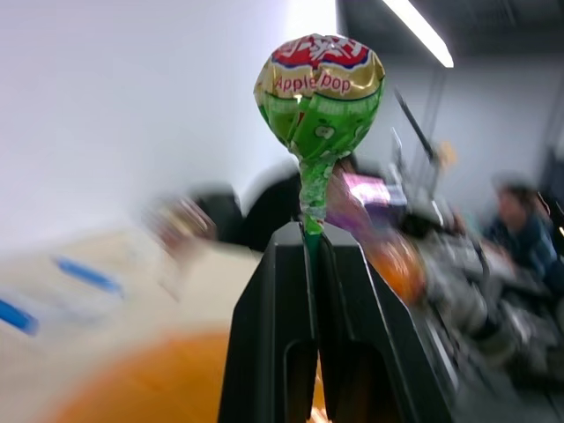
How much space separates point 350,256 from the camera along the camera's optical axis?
0.08 metres

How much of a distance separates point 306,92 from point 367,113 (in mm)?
17

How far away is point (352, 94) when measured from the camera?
0.09 metres

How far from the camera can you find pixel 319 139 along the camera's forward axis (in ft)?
0.29

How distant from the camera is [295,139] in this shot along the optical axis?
3.53 inches

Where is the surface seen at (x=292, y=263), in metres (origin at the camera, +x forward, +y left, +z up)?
(0.071, -0.002, -0.010)

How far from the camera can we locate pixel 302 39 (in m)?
0.10

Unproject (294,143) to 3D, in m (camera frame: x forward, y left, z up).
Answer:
(0.091, -0.003, 0.018)

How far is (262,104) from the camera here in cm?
10.0

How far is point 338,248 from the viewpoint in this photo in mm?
78

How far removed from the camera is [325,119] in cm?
8.5

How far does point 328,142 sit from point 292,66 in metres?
0.02

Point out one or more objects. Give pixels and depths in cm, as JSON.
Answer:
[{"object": "green lollipop", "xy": [319, 98], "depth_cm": 8.4}]

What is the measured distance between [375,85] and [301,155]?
28 mm
